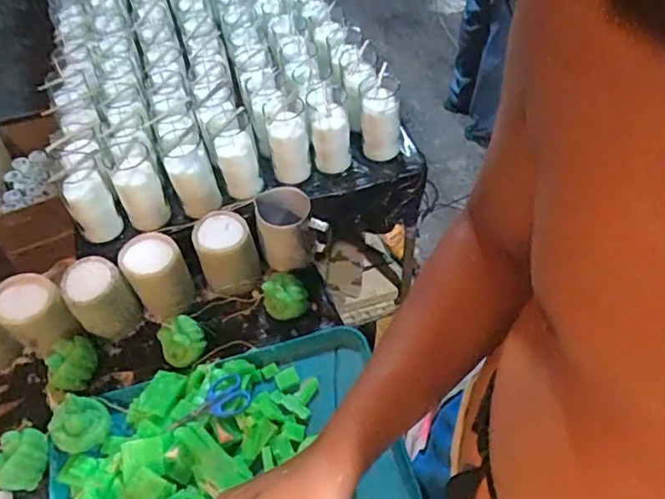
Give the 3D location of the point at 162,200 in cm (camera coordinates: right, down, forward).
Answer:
(-26.2, -7.5, 86.6)

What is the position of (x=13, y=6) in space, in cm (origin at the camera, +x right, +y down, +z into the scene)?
(-135.3, -103.2, 239.6)

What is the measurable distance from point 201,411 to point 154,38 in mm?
682

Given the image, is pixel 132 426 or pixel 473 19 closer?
pixel 132 426

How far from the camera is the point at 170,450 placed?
67.3 cm

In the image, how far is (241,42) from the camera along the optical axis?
1.022 m

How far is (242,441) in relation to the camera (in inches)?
27.86

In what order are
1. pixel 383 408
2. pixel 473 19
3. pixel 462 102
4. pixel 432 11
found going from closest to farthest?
pixel 383 408 < pixel 473 19 < pixel 462 102 < pixel 432 11

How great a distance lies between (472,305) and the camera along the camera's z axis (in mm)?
450

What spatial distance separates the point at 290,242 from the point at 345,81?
11.80 inches

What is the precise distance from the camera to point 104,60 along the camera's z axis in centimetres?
97.7

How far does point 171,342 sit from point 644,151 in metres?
0.668

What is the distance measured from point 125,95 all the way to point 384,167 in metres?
0.442

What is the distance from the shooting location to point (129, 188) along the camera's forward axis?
815 millimetres

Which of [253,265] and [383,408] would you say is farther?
[253,265]

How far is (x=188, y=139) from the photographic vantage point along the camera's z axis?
0.838 m

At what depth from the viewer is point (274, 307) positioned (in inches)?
31.95

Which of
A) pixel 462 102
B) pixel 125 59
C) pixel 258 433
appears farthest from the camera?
pixel 462 102

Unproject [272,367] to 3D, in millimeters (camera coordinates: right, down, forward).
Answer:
(-84, 165, 786)

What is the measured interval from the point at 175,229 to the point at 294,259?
0.198 metres

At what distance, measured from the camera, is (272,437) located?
2.355 feet

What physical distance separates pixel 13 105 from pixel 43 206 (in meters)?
1.148

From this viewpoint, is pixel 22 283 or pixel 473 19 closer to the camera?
pixel 22 283
